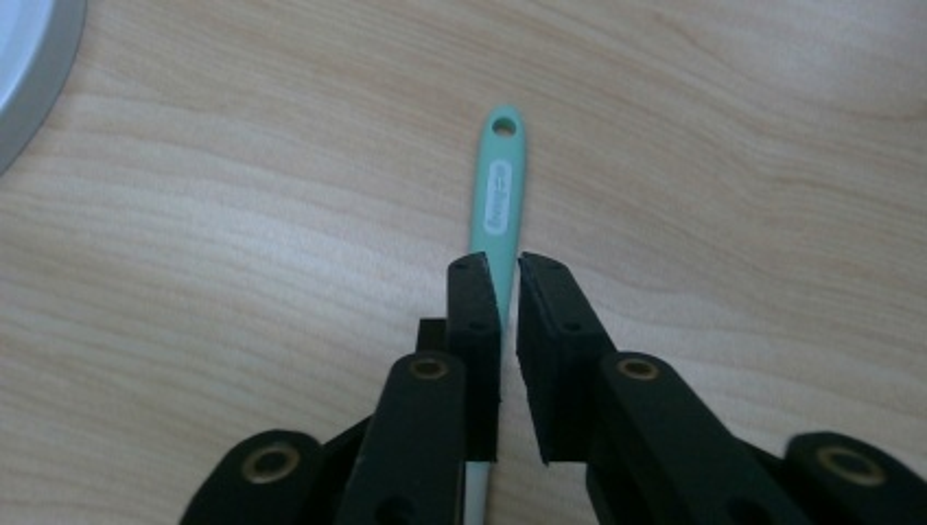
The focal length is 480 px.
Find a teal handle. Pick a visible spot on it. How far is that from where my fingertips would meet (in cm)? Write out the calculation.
Where the fingertips would meet: pixel (500, 289), depth: about 11.2 cm
Teal handle: pixel (493, 224), depth: about 14.4 cm
Ahead = object depth - fingertip depth = 14.4 - 11.2 = 3.2 cm
Right of the fingertips: about 0.0 cm
Down from the fingertips: about -1.8 cm
Straight-line distance = sqrt(ahead^2 + right^2 + down^2) = sqrt(3.2^2 + 0.0^2 + (-1.8)^2) = 3.7 cm
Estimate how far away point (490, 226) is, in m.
0.144
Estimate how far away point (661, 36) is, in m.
0.169
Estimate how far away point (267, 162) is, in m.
0.154
